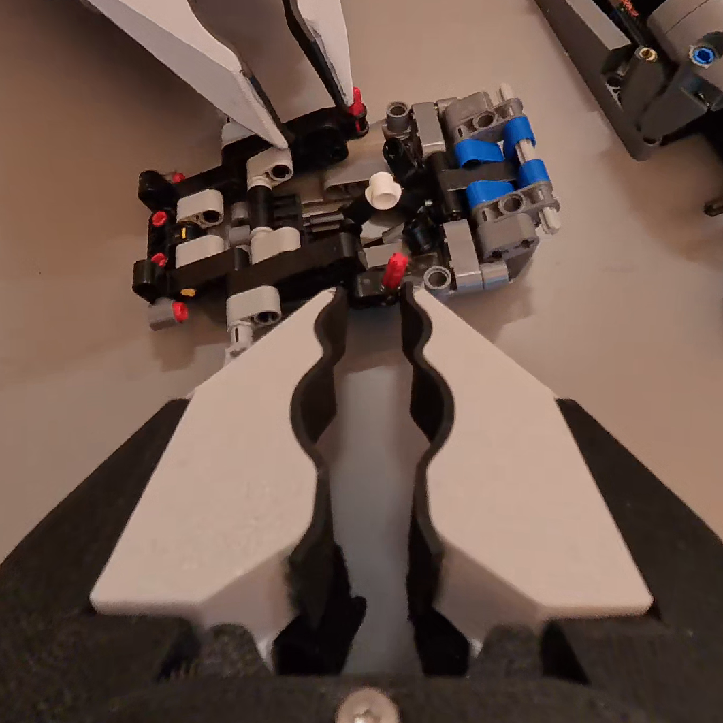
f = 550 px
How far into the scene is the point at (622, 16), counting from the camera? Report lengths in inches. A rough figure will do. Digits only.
7

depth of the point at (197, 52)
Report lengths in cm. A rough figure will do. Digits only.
14

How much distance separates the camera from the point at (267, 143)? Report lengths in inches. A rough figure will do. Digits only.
7

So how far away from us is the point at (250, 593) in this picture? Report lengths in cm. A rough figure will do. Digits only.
7

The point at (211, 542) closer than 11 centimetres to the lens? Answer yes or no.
Yes

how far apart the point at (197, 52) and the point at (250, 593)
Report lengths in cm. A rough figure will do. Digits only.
14

